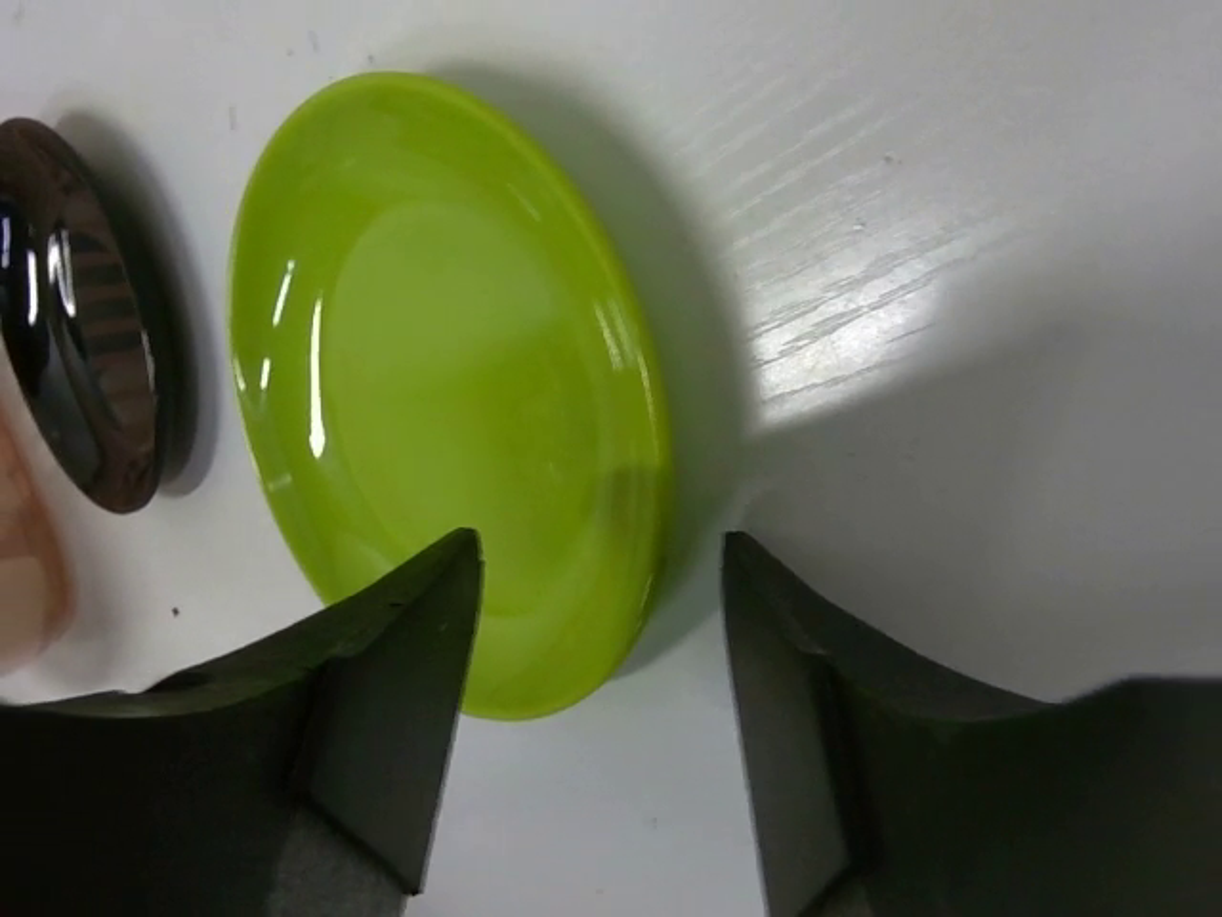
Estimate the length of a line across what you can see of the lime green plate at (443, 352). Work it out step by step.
Physical size ~ 14.5 cm
Edge pixels: (349, 78), (551, 710)
Size in pixels = sqrt((551 - 349)**2 + (710 - 78)**2) = 663 px
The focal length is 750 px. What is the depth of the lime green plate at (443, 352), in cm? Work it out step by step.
Depth = focal length * physical size / size in pixels = 750 * 14.5 / 663 = 16.4 cm
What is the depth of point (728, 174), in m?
0.130
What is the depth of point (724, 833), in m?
0.170
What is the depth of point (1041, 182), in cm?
10.3
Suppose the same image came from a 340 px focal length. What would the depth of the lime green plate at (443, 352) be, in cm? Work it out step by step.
Depth = focal length * physical size / size in pixels = 340 * 14.5 / 663 = 7.4 cm
